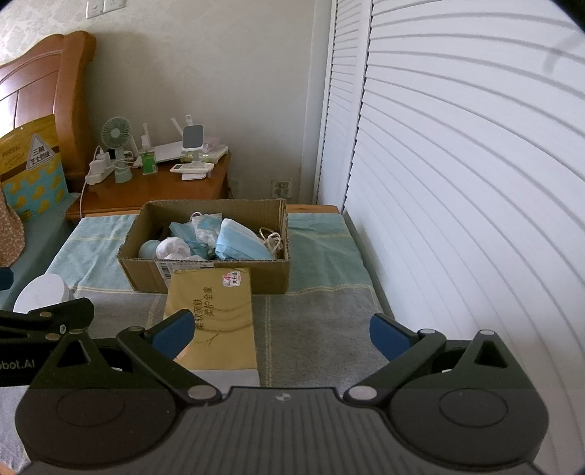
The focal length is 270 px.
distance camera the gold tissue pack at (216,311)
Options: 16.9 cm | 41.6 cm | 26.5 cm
26.5 cm

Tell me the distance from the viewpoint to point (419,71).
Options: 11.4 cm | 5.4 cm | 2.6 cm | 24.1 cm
24.1 cm

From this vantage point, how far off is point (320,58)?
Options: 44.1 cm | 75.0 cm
75.0 cm

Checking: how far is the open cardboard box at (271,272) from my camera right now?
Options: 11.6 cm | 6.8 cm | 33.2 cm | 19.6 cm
33.2 cm

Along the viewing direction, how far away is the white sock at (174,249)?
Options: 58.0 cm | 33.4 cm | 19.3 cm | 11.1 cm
33.4 cm

